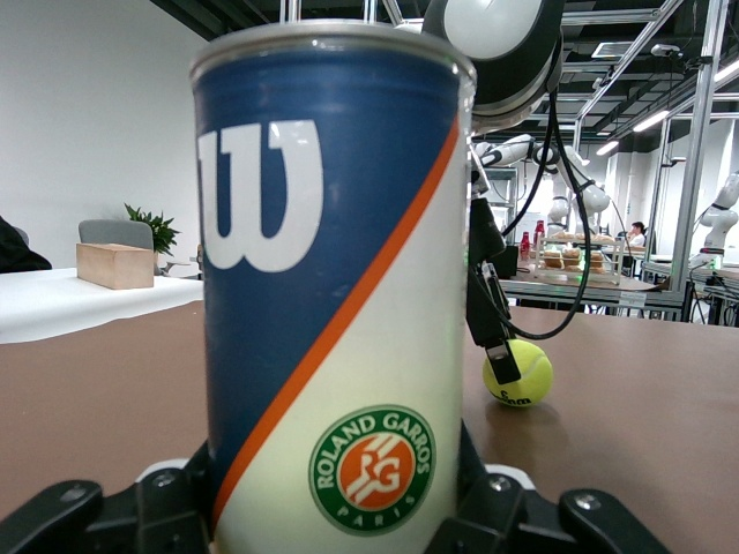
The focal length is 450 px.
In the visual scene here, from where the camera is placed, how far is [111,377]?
46.4cm

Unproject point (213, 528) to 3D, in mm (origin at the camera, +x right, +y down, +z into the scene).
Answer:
(-40, 62, 111)

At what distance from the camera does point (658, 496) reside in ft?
0.996

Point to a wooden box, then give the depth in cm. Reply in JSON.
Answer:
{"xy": [114, 264], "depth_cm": 103.6}

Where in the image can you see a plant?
[161,236]

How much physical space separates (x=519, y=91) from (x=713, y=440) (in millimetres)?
354

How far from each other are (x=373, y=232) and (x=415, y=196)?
0.012 meters

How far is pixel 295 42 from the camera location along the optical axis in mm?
82

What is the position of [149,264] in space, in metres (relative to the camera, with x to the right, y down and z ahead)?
(-0.554, -0.043, 1.104)

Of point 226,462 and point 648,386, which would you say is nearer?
point 226,462

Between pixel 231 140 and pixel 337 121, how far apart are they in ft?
0.073

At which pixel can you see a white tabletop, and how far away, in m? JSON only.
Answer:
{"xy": [58, 305], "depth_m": 0.824}

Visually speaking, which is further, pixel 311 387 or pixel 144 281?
pixel 144 281

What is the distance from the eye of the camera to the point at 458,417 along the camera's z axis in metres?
0.113

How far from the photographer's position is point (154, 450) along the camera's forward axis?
327 mm

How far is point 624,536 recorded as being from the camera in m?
0.092

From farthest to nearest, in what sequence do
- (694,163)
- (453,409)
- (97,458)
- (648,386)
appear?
(694,163) → (648,386) → (97,458) → (453,409)

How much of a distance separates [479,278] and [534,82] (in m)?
0.166

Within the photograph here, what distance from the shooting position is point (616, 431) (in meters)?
0.404

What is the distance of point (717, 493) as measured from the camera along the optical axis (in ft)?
1.024
